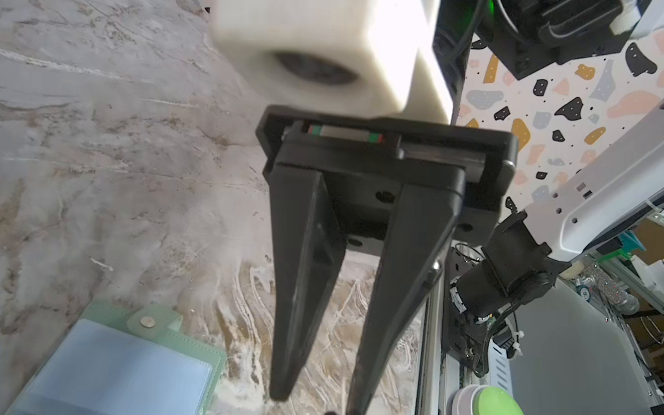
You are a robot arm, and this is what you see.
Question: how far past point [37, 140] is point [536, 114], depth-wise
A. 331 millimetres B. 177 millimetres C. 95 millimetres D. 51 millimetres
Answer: A

